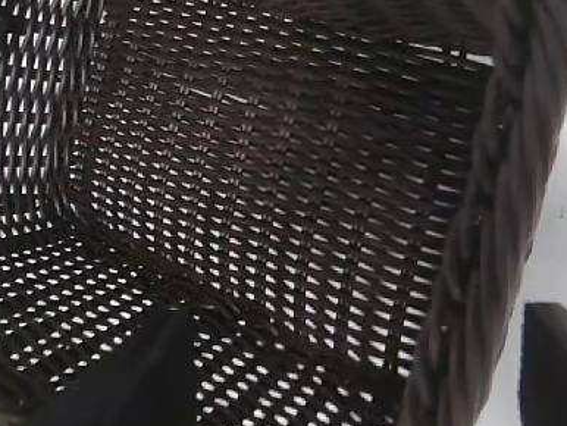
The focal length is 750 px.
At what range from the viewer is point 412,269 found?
0.33m

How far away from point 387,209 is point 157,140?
14.3 cm

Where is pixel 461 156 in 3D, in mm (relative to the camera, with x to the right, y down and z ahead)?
(79, -25, 328)

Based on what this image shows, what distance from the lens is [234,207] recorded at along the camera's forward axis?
387mm

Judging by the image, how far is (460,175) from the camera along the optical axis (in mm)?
327

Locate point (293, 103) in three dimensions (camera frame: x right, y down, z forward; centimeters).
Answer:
(0.5, -5.6, 38.0)

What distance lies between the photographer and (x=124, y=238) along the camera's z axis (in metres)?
0.42

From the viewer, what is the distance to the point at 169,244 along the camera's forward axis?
0.40 metres

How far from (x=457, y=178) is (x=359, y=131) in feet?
0.19

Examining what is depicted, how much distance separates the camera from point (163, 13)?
42.0 centimetres

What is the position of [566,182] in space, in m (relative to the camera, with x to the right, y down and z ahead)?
(0.118, -0.012, 0.306)

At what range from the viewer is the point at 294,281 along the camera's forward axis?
0.36 m

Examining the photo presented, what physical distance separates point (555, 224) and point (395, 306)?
7.8cm

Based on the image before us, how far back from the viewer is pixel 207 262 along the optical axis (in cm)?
39.0

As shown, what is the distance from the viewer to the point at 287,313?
0.36 metres

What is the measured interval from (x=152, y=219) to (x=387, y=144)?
0.454ft

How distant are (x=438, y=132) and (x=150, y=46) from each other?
176 millimetres
